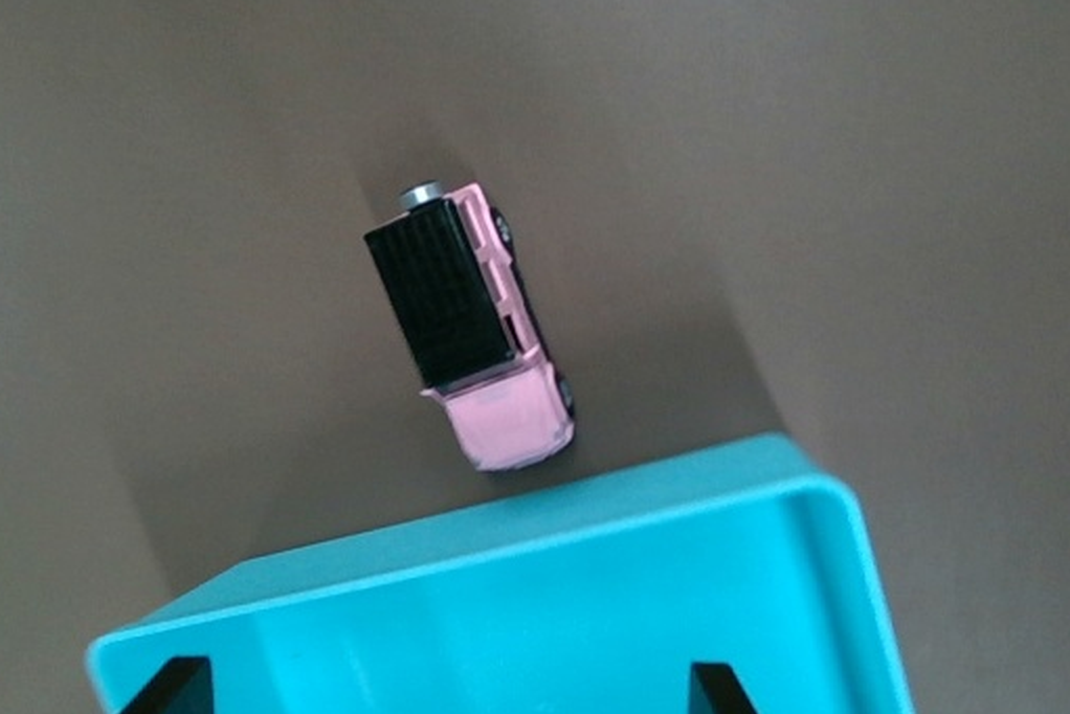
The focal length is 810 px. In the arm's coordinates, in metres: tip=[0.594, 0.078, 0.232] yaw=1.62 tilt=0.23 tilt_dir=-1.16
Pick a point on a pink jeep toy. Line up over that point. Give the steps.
Pink jeep toy: pixel (444, 256)
Where the gripper would land: (586, 416)
Error right in the image ≈ -0.053 m
Error up in the image ≈ 0.078 m
Image right, in the arm's axes = (cos(yaw), sin(yaw)) = (cos(1.62), sin(1.62)) = (-0.049, 0.999)
Image up, in the arm's axes = (-sin(yaw), cos(yaw)) = (-0.999, -0.049)
Move = error right × image right + error up × image up = -0.053 × (-0.049, 0.999) + 0.078 × (-0.999, -0.049) = (-0.075, -0.057) m
Goal = tip + move = (0.594, 0.078) + (-0.075, -0.057) = (0.519, 0.021) m
Length of the move = √((-0.075)² + (-0.057)²) = 0.094 m
Lined up before moving (within 0.02 m)? 0.094 ≥ 0.02, so no
